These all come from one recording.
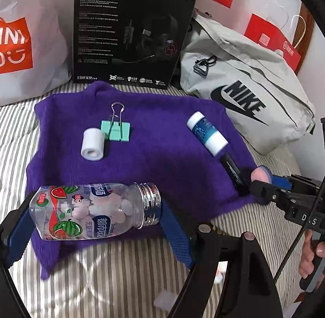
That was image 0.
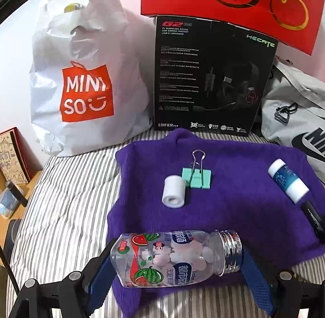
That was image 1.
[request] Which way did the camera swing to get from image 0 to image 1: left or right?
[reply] left
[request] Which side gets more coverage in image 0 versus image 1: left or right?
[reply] right
